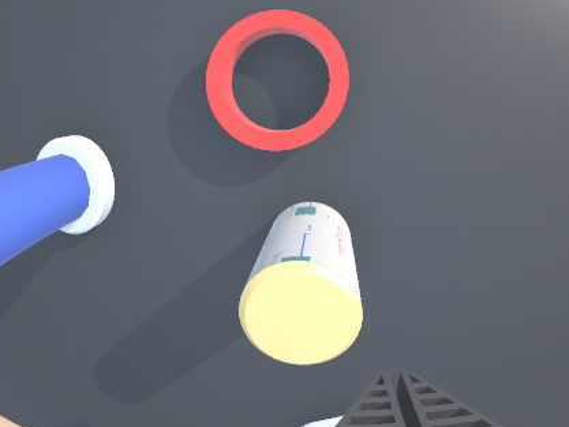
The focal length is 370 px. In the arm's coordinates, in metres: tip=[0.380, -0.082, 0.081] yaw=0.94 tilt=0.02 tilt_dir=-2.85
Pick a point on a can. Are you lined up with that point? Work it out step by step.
Can: at (303, 288)
Spot straight below the gripper: (357, 226)
Offset right in the image ≈ -0.036 m
Offset up in the image ≈ 0.009 m, after correcting for the viewing angle (in raw pixels, the point is below the landing spot)
Image right, in the arm's axes = (cos(yaw), sin(yaw)) = (cos(0.94), sin(0.94)) = (0.590, 0.808)
Image up, in the arm's axes = (-sin(yaw), cos(yaw)) = (-0.808, 0.590)
Move = offset right × image right + offset up × image up = -0.036 × (0.590, 0.808) + 0.009 × (-0.808, 0.590) = (-0.029, -0.024) m
Target = tip + move = (0.380, -0.082) + (-0.029, -0.024) = (0.351, -0.106) m
Length of the move = √((-0.029)² + (-0.024)²) = 0.038 m
Lined up (within 0.02 m)? 0.038 ≥ 0.02, so no
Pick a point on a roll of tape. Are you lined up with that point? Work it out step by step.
Roll of tape: at (228, 62)
Spot straight below the gripper: (357, 226)
Offset right in the image ≈ -0.096 m
Offset up in the image ≈ 0.130 m
Image right, in the arm's axes = (cos(yaw), sin(yaw)) = (cos(0.94), sin(0.94)) = (0.590, 0.808)
Image up, in the arm's axes = (-sin(yaw), cos(yaw)) = (-0.808, 0.590)
Move = offset right × image right + offset up × image up = -0.096 × (0.590, 0.808) + 0.130 × (-0.808, 0.590) = (-0.162, -0.001) m
Target = tip + move = (0.380, -0.082) + (-0.162, -0.001) = (0.218, -0.083) m
Length of the move = √((-0.162)² + (-0.001)²) = 0.162 m
Lined up (within 0.02 m)? 0.162 ≥ 0.02, so no
